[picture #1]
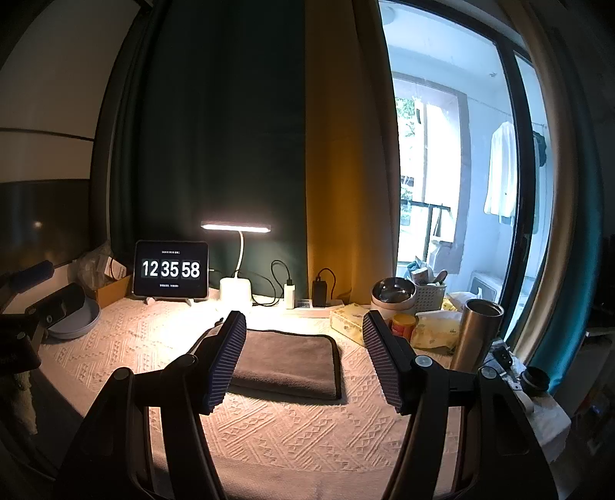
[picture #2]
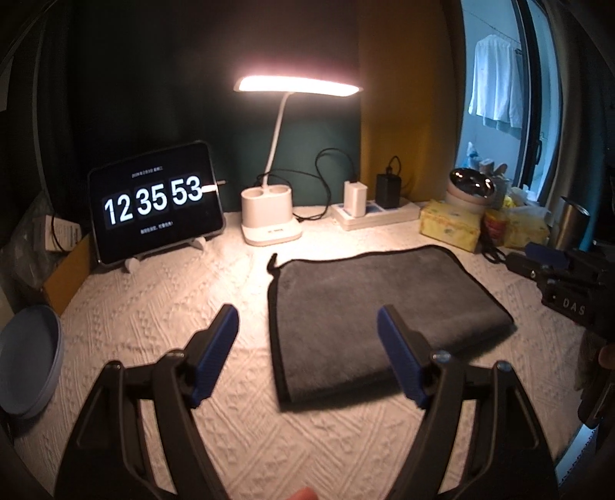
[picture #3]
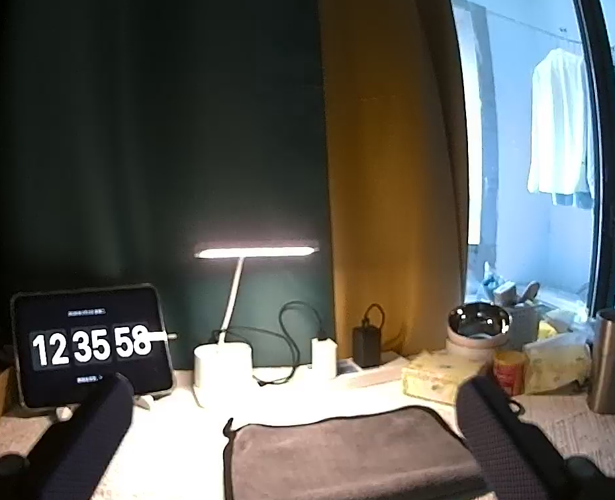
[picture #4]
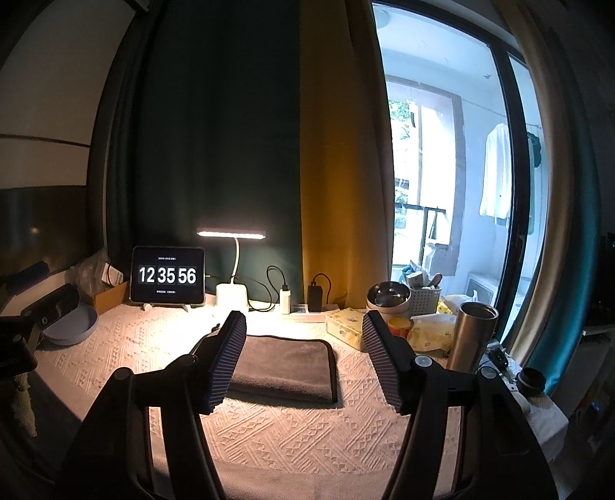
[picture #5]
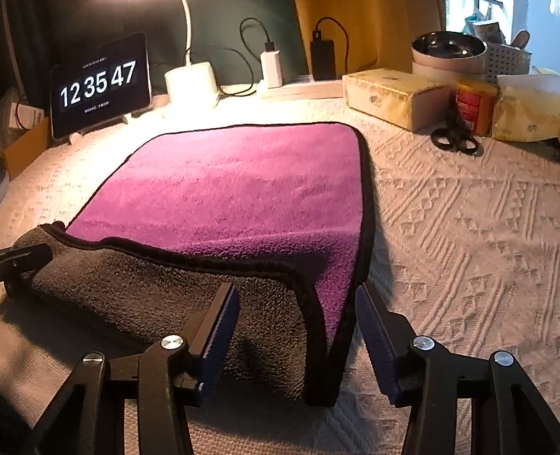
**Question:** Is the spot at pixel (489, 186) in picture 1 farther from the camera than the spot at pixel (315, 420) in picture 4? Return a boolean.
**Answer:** True

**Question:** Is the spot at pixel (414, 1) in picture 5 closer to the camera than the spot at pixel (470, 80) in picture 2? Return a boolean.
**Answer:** True

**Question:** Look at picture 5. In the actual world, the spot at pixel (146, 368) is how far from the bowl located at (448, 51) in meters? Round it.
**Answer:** Approximately 0.48 metres.

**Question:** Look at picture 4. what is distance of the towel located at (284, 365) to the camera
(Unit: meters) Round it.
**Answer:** Approximately 0.43 metres.

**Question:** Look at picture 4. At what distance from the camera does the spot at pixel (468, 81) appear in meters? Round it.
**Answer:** Approximately 1.55 metres.

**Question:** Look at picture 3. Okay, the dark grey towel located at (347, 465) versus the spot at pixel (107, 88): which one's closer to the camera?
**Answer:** The dark grey towel located at (347, 465).

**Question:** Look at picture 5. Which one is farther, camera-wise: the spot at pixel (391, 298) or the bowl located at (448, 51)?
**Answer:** The bowl located at (448, 51).

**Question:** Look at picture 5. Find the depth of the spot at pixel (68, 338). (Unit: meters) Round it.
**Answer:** Approximately 0.15 metres.

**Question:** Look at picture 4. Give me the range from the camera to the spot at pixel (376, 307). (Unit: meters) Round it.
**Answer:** Approximately 0.56 metres.

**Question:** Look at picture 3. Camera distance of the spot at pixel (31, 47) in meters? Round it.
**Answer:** Approximately 0.49 metres.

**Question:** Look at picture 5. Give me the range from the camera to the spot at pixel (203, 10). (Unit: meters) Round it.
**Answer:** Approximately 0.38 metres.

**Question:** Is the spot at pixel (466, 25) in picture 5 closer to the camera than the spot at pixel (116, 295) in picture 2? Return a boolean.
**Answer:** False

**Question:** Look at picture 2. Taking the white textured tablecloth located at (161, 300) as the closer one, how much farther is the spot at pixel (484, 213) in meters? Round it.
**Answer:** Approximately 0.11 metres.

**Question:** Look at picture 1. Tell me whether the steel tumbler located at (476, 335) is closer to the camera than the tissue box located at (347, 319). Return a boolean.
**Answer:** True

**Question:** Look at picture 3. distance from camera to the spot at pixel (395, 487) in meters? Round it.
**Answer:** Approximately 0.35 metres.

